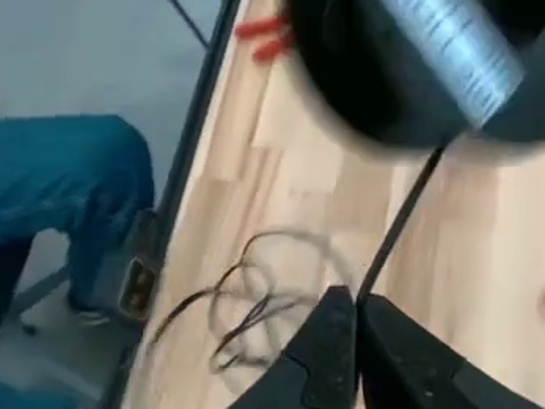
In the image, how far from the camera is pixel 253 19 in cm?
54.6

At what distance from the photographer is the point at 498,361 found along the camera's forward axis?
0.359 m

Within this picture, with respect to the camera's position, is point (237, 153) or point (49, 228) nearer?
point (237, 153)

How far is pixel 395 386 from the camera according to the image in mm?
72

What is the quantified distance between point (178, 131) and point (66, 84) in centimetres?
42.9

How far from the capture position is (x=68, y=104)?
5.188 feet

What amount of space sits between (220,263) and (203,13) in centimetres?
136.7

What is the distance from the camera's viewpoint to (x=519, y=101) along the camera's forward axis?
0.103 meters

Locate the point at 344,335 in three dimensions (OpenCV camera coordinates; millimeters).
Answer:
(12, 21, 81)

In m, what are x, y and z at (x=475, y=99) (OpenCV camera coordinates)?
(0.041, -0.021, 0.101)

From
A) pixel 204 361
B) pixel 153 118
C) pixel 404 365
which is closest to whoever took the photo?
pixel 404 365

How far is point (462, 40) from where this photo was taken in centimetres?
10.0

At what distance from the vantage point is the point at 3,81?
1.672m

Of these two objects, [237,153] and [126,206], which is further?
[126,206]

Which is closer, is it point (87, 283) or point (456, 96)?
point (456, 96)

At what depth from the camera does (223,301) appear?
0.421 metres

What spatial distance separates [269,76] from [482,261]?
269 millimetres

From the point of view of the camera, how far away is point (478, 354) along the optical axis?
14.30 inches

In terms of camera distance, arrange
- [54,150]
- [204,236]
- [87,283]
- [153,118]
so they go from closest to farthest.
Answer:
[204,236] < [54,150] < [87,283] < [153,118]

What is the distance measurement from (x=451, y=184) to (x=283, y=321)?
182 millimetres

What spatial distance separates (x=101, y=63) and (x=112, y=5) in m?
0.238

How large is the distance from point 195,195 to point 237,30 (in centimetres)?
19.0

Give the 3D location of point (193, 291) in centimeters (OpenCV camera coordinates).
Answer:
(-6.5, 7.4, 43.0)
